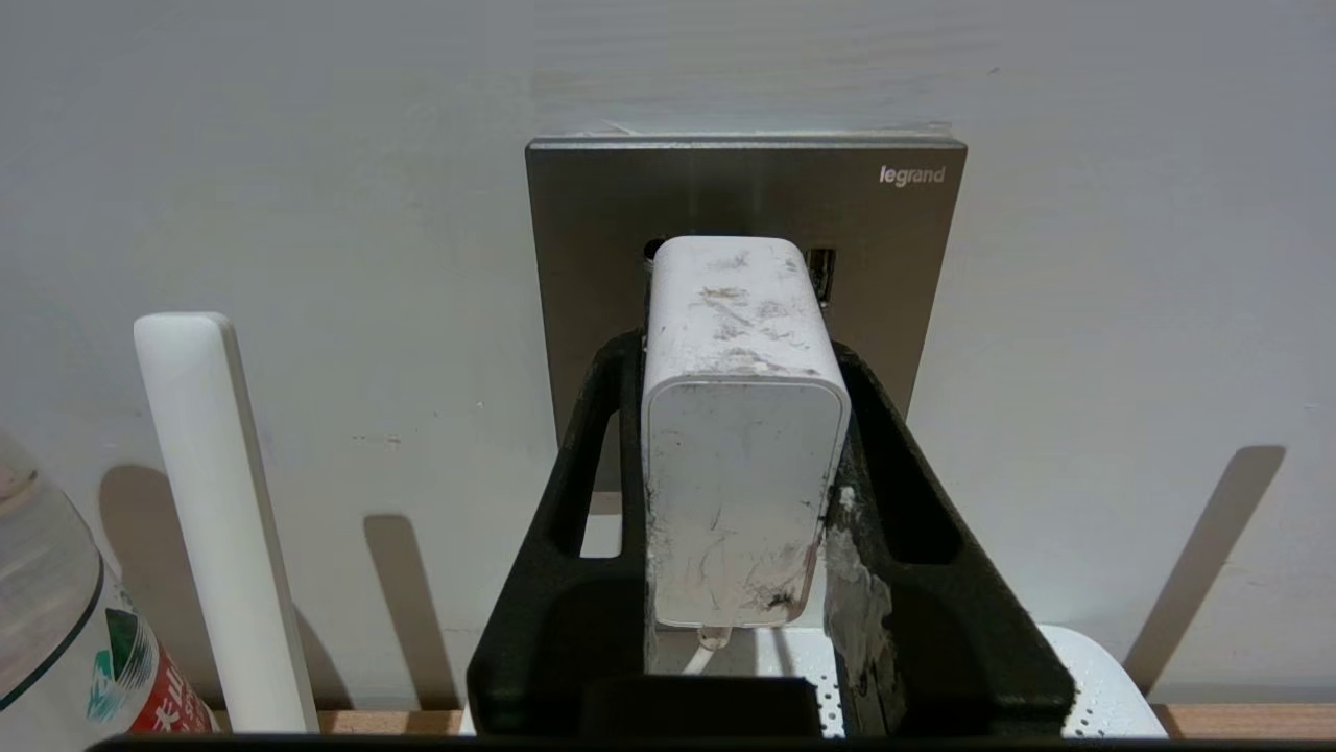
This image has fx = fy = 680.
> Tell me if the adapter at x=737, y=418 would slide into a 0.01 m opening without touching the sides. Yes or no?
No.
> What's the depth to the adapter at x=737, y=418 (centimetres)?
Approx. 9.7 cm.
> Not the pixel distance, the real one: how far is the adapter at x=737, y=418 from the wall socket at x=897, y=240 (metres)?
Approx. 0.065 m.
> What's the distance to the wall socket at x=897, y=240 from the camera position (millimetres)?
Approx. 138 mm.
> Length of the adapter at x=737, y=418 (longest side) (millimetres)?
Approx. 70 mm.
